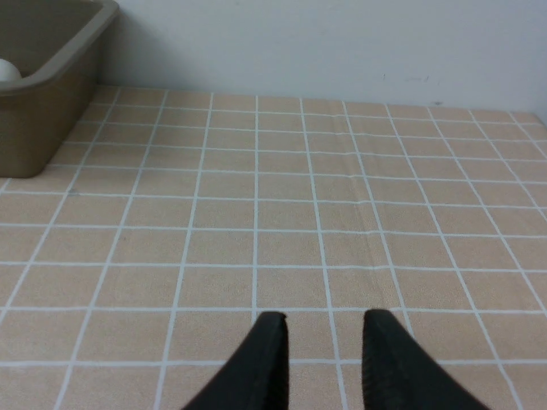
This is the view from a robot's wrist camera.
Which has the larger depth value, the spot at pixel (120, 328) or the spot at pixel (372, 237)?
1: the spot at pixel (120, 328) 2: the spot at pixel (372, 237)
2: the spot at pixel (372, 237)
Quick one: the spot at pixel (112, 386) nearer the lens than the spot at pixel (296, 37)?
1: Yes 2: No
1: Yes
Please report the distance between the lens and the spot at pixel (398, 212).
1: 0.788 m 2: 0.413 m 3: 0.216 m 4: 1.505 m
2: 0.413 m
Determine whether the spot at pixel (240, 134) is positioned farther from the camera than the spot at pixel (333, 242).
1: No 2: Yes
2: Yes
